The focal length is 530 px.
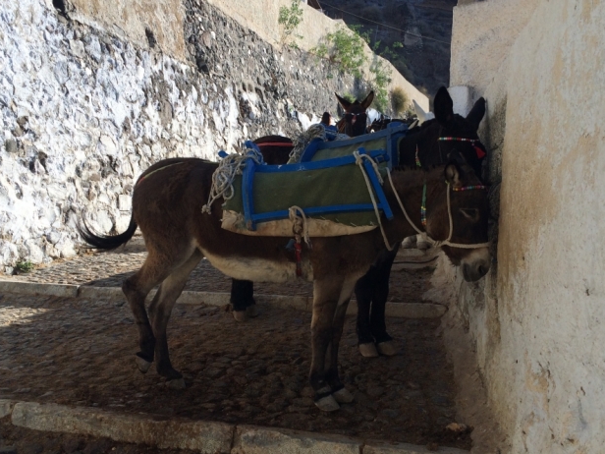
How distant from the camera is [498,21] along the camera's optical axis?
7.22 m

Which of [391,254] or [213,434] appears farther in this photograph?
[391,254]

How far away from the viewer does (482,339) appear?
3143 millimetres

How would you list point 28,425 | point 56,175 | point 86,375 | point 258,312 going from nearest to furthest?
point 28,425, point 86,375, point 258,312, point 56,175

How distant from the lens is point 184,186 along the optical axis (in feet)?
11.5

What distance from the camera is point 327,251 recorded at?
2.98 m

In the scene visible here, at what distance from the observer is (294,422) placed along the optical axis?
115 inches

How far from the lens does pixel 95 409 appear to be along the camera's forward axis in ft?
9.56

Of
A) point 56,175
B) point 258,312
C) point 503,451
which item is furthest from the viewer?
point 56,175

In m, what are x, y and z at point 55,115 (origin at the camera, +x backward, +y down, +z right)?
(-6.68, -1.42, -3.15)

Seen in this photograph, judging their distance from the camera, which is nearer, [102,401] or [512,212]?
[512,212]

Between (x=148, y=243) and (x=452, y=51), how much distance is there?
5.96 metres

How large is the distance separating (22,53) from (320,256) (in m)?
5.18

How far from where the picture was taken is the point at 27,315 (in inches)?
192

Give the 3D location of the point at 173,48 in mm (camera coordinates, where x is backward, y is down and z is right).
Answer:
(-9278, -3159, -2290)

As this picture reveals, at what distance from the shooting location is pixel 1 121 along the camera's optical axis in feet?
19.4

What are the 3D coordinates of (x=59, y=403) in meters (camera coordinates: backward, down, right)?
(-3.06, 1.02, -1.41)

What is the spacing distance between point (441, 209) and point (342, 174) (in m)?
0.58

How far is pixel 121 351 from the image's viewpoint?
3.99 m

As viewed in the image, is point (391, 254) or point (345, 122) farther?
point (345, 122)

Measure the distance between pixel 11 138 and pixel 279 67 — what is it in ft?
27.9

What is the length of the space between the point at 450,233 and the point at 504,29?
5.59m

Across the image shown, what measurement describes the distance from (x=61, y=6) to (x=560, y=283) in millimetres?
7144
